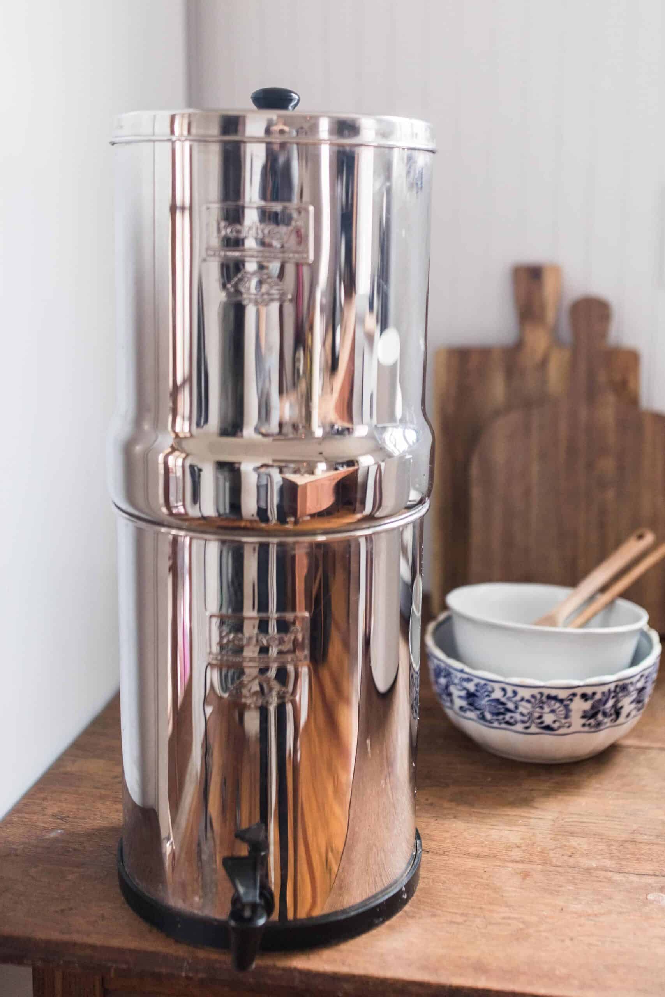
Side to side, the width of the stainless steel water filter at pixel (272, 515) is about 8.8 inches.
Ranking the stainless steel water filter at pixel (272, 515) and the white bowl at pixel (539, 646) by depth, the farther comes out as the white bowl.
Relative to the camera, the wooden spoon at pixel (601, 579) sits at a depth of 64.8 inches.
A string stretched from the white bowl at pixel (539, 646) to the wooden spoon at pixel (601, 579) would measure 7.0 inches.
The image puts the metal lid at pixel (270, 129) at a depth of 42.4 inches.
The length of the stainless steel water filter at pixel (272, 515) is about 25.2 inches.
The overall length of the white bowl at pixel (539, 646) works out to 7.0 inches.
